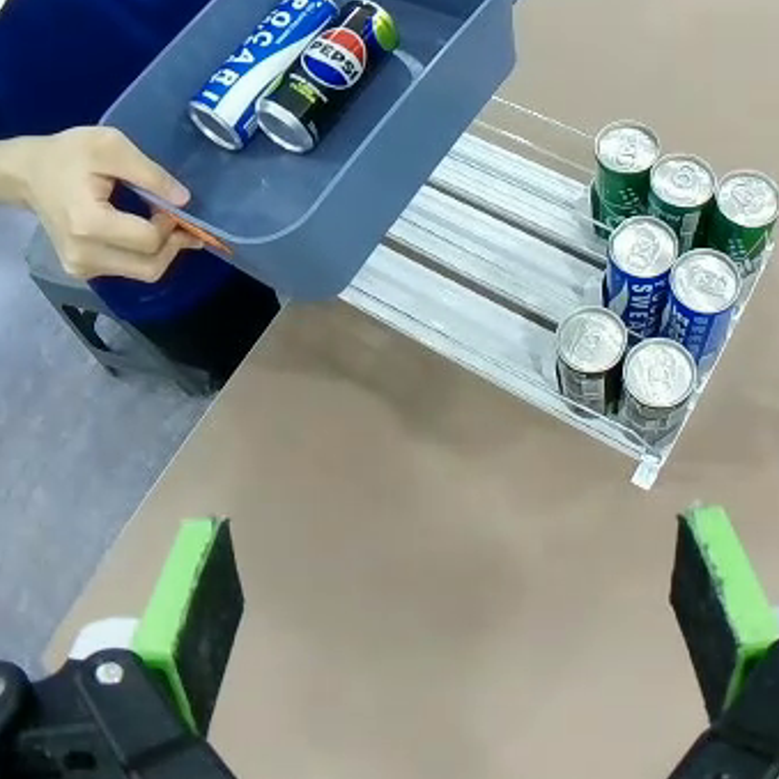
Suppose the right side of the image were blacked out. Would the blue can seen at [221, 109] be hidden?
no
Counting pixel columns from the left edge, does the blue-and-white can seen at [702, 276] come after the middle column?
yes
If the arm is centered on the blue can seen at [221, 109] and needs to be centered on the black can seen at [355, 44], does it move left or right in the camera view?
right
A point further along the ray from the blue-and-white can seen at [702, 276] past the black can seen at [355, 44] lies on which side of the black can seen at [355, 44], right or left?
left
